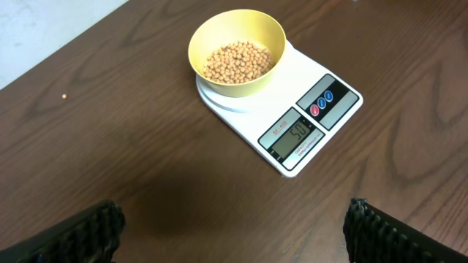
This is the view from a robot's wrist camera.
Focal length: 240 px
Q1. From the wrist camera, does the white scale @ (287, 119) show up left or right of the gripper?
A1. right

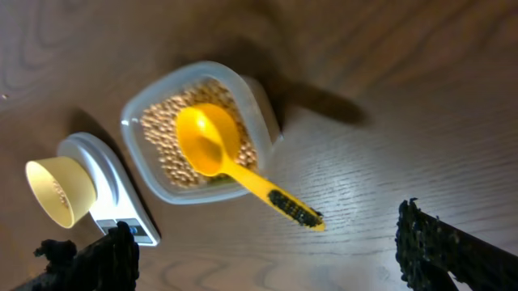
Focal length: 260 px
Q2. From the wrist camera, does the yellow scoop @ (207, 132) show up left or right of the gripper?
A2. left

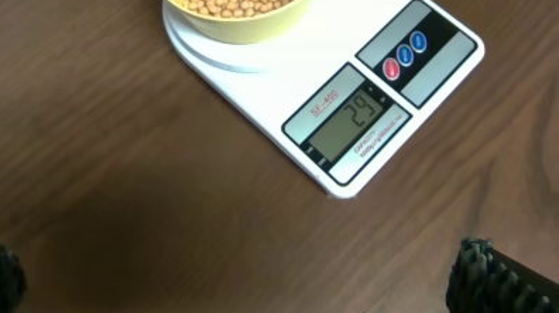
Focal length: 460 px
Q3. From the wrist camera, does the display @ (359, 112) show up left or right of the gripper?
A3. right

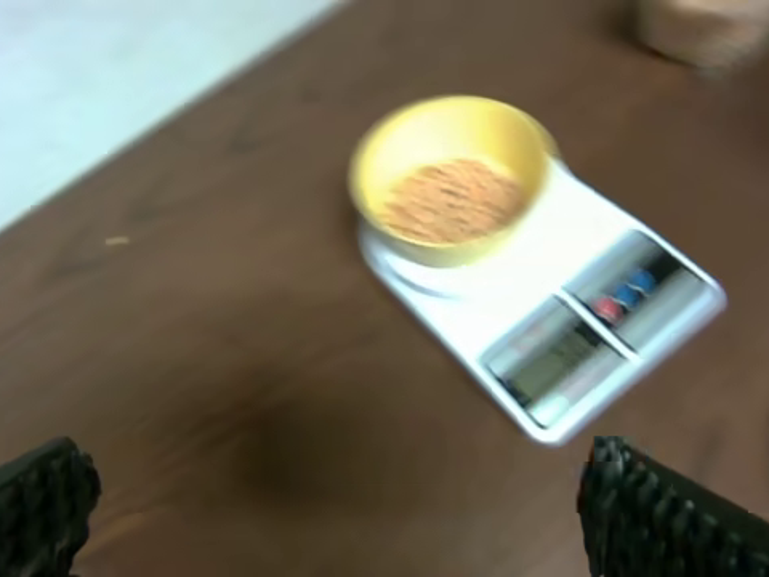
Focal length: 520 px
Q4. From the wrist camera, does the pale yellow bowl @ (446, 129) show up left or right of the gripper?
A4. right

